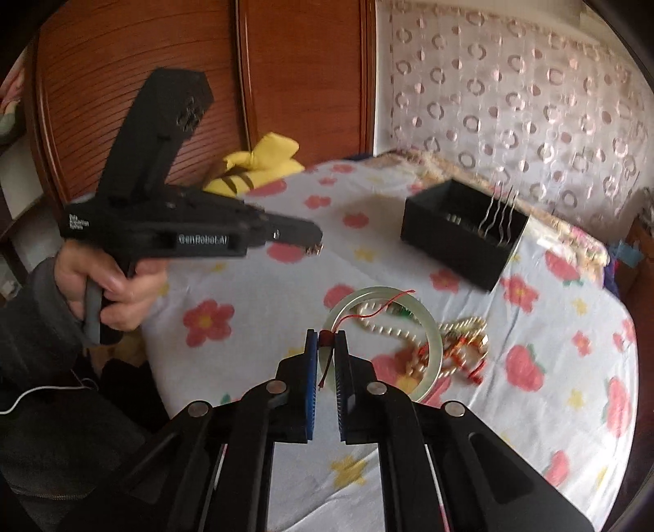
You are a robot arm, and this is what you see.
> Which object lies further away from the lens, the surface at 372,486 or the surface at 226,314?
The surface at 226,314
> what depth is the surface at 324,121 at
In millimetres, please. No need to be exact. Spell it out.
One thousand three millimetres
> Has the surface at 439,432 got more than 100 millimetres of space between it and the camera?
No
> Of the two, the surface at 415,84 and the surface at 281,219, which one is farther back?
The surface at 415,84
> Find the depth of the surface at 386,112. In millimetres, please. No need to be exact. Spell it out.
One thousand eight hundred ninety-nine millimetres
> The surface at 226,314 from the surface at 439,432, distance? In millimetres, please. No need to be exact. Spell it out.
Two hundred four millimetres
